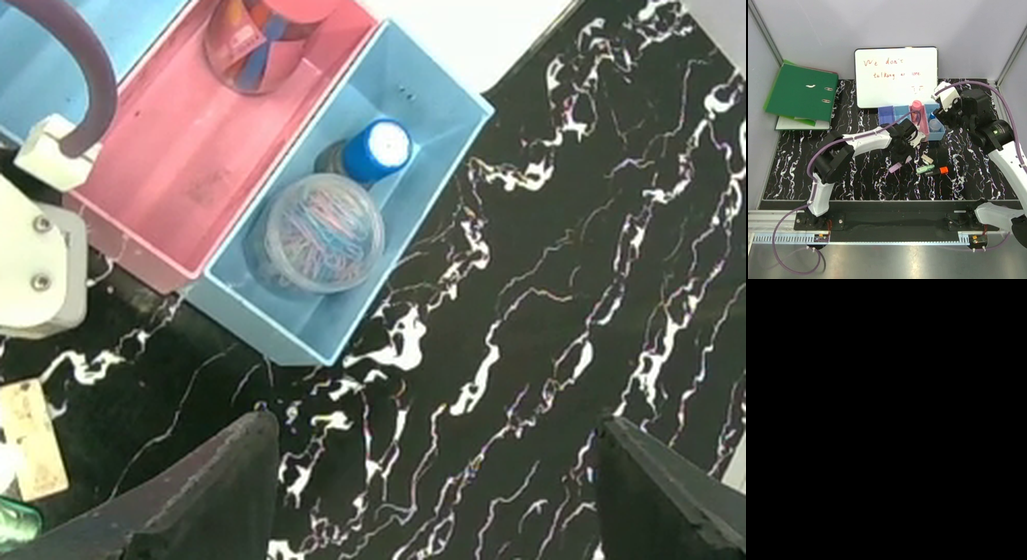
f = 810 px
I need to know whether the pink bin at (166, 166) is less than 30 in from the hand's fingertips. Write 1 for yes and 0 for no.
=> 1
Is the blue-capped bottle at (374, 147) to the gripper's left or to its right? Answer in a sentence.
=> In this image, the blue-capped bottle at (374, 147) sits on the gripper's left.
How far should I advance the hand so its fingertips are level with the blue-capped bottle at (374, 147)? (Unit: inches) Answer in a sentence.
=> The along-axis distance from the fingertips to the blue-capped bottle at (374, 147) works out to 9.8 in.
